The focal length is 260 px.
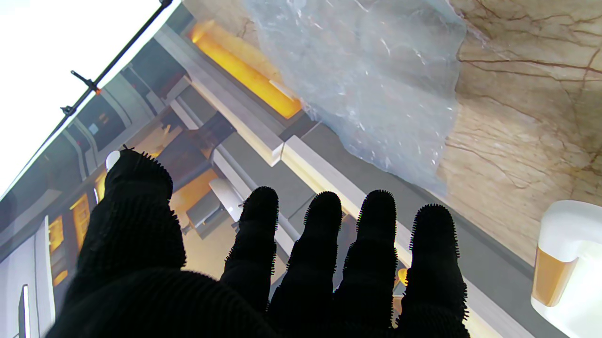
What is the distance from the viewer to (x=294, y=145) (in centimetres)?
63.8

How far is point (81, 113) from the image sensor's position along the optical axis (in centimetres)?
106.1

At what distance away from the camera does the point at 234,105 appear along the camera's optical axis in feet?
2.533

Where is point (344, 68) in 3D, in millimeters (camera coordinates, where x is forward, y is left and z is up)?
(357, -70, 152)

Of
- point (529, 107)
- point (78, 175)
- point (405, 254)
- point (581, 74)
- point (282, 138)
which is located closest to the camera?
point (581, 74)

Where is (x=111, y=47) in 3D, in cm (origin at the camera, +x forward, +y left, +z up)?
(102.0, 73.4, 52.2)

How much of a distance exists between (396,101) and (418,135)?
2.42 inches

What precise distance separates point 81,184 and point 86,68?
49.6 centimetres

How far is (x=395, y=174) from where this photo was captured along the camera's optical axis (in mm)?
534

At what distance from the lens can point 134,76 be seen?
1.037 metres

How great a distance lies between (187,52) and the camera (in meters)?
0.976

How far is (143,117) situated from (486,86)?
99.0cm

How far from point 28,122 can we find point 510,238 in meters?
1.571

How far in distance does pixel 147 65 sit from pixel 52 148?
511mm

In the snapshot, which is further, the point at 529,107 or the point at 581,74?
the point at 529,107

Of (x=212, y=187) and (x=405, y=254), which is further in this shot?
(x=212, y=187)

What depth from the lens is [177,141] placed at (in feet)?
2.599

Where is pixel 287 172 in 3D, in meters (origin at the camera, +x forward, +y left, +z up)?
(0.614, 0.018, 0.011)

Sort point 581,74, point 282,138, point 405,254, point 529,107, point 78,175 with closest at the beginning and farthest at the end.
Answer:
point 581,74
point 529,107
point 405,254
point 282,138
point 78,175

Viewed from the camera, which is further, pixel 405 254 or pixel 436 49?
pixel 405 254

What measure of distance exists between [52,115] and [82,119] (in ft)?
0.434

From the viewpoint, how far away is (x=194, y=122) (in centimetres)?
80.1

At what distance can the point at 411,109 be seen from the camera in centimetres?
31.6
